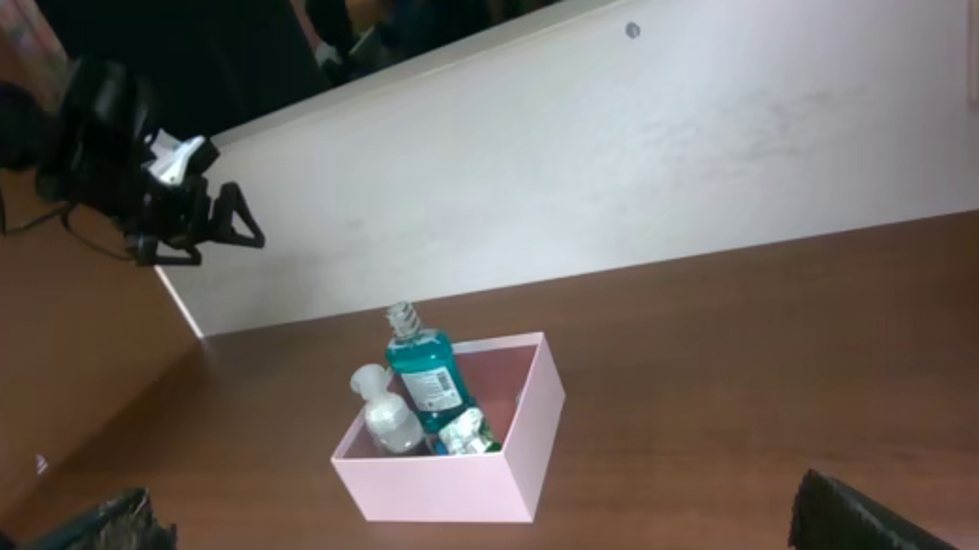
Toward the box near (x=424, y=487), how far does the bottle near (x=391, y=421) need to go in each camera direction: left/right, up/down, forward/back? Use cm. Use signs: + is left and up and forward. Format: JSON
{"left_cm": -3.3, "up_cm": -6.3, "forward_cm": -0.6}
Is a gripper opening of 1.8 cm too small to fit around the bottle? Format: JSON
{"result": true}
